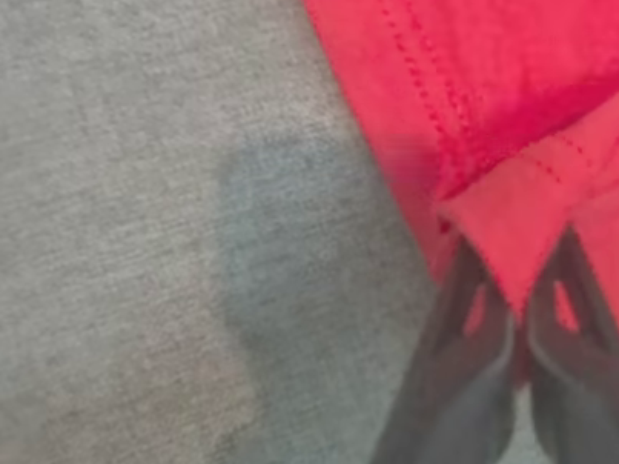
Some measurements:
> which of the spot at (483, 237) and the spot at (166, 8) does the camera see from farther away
The spot at (166, 8).
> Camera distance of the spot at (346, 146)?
Approximately 13.3 centimeters.
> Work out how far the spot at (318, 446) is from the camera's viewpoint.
Approximately 14.0 centimeters.
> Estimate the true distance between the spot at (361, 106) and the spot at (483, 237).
Approximately 4.4 centimeters.
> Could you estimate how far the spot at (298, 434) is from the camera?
Approximately 13.9 centimeters.
